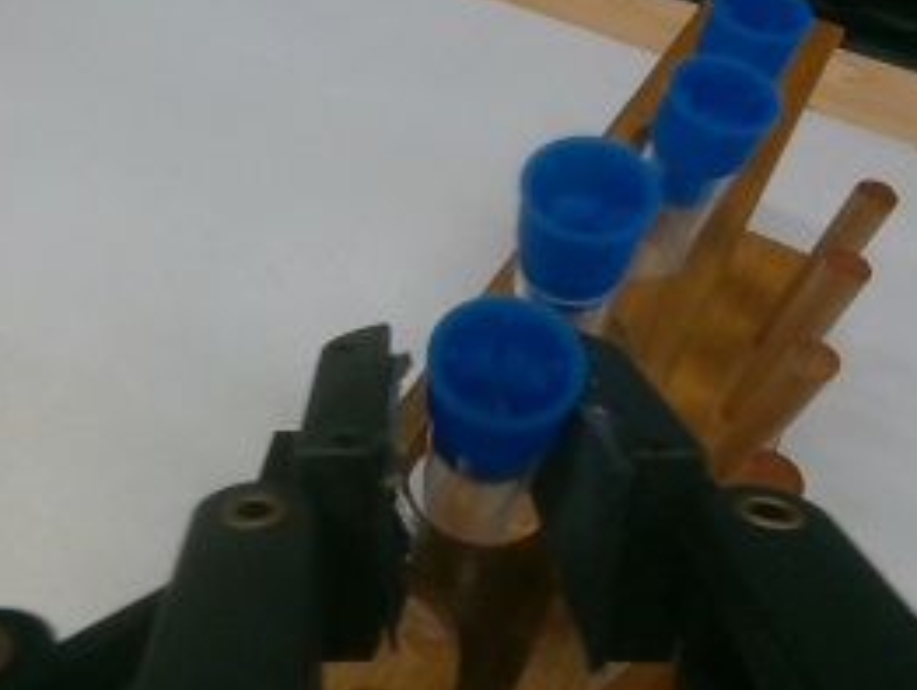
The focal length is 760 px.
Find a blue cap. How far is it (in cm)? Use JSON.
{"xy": [509, 362], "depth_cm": 8.3}
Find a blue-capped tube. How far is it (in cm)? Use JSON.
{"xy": [719, 103], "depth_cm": 11.4}
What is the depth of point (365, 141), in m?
0.298
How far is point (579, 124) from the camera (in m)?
0.306
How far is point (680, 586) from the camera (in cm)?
7.4
